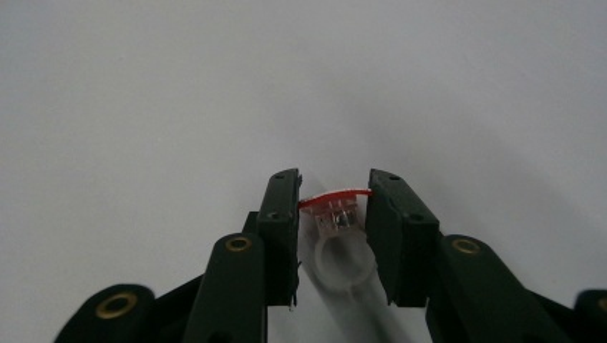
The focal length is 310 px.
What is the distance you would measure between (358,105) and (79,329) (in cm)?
11.8

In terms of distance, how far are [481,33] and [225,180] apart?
0.14 meters

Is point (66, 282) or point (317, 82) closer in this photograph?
point (66, 282)

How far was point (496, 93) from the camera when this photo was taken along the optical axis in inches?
5.24

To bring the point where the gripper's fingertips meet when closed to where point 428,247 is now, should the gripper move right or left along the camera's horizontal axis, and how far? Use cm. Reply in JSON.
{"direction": "right", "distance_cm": 1.9}

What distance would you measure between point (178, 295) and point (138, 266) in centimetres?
6.2

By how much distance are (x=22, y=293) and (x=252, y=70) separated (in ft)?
0.41

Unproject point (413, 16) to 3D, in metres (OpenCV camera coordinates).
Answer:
(0.055, -0.078, 0.156)

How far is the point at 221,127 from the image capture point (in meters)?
0.14

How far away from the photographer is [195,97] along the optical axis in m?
0.14

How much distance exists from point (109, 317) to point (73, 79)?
148mm

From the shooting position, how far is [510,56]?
14.1 centimetres

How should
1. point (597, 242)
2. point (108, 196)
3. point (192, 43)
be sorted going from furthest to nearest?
point (192, 43) > point (108, 196) > point (597, 242)

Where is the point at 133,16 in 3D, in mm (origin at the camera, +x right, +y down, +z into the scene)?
(-93, -86, 170)

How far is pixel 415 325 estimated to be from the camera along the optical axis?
9.9cm

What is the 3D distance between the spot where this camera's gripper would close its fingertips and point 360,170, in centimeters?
1.8

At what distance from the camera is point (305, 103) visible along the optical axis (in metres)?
0.14

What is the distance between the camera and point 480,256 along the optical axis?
0.202ft

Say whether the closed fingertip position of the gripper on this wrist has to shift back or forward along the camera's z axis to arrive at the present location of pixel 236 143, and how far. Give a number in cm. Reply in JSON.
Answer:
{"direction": "forward", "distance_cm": 2.0}

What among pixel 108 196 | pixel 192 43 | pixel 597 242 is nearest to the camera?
pixel 597 242

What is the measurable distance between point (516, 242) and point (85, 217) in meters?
0.16

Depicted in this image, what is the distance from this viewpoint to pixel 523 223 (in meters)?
0.11

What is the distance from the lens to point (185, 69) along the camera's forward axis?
15.2 centimetres

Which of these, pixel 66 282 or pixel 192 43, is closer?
pixel 66 282

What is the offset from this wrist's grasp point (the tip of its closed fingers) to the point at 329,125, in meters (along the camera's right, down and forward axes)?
(0.003, -0.026, 0.020)

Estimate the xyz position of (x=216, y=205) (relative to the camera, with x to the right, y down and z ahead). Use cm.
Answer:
(-3.3, 1.3, 12.1)

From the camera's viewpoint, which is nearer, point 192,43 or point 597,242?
point 597,242
